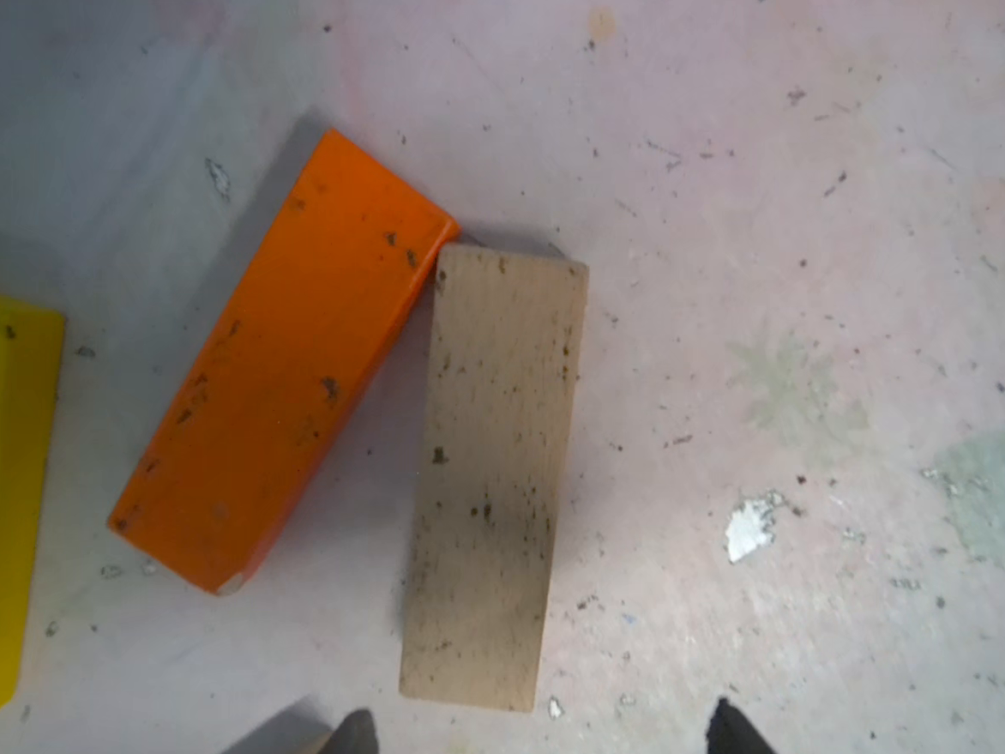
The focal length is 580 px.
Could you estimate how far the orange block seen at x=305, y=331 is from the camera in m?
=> About 0.111 meters.
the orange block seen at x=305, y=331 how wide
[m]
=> About 0.030 meters.
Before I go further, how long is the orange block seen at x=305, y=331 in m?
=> About 0.087 meters.
